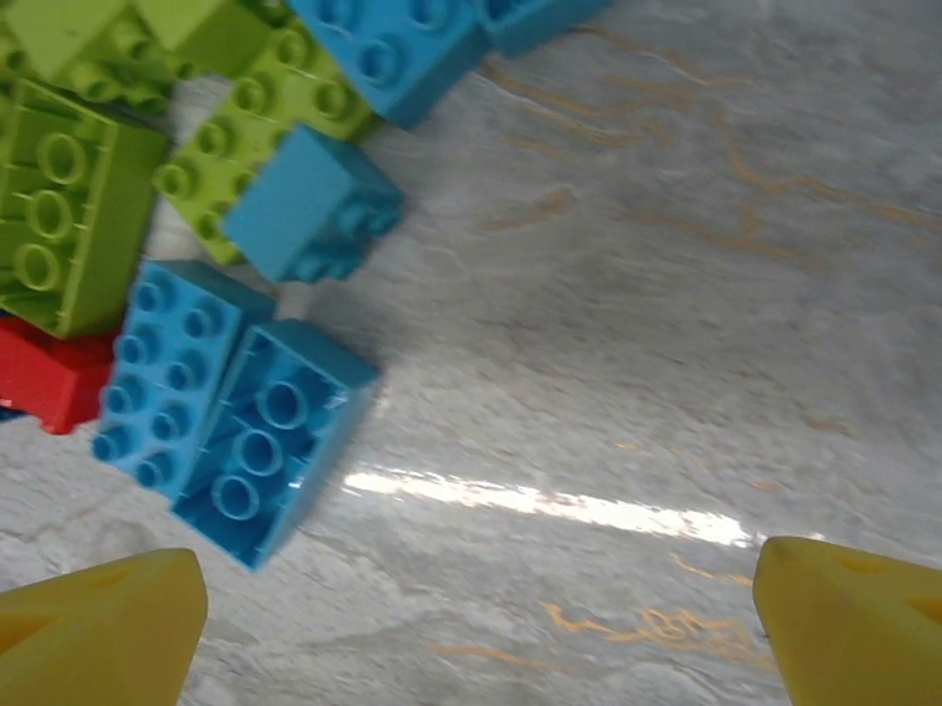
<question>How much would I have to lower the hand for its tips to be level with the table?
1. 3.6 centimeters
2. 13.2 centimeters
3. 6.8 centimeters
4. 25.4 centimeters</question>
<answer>3</answer>
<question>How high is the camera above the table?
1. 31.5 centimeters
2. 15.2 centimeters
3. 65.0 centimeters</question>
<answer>2</answer>
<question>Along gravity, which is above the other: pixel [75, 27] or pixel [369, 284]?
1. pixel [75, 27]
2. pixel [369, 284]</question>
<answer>1</answer>
